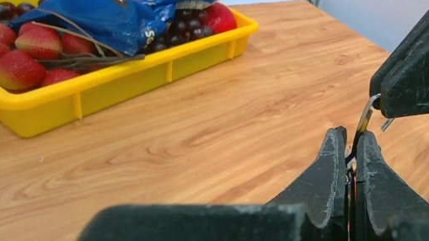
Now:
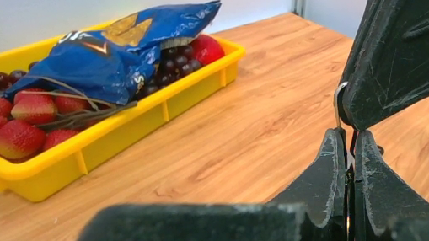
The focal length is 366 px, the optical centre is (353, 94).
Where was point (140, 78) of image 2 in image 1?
[150, 33]
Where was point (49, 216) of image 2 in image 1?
[35, 153]
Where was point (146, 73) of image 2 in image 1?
[157, 29]
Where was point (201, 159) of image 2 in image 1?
[198, 125]
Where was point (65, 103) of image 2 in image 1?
[71, 43]
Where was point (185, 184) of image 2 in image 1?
[178, 146]
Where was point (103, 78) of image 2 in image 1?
[114, 25]
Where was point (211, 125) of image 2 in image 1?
[212, 93]
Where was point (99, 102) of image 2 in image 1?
[106, 48]
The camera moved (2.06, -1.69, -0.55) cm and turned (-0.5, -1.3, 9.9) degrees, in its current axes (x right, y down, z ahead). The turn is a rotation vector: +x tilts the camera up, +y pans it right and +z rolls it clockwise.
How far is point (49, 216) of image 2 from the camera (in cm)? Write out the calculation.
Match in image 1: (35, 153)
Lens distortion: too large to triangulate
Depth: about 37.9 cm
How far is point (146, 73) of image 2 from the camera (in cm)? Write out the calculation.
Match in image 1: (157, 29)
Lens distortion: small
Without the rotation = (157, 29) rotated by (0.5, 1.3, -9.9) degrees = (159, 60)
Shift in x = 159 - 146 = 13 px
Pixels from centre = 159 - 353 = -194 px
Depth = (focal length * move right - pixels from centre * move ahead) / shift = (366 * 2.06 - (-194) * (-0.55)) / 13 = (753.96 - 106.7) / 13 = 647.26 / 13 = 49.8 cm
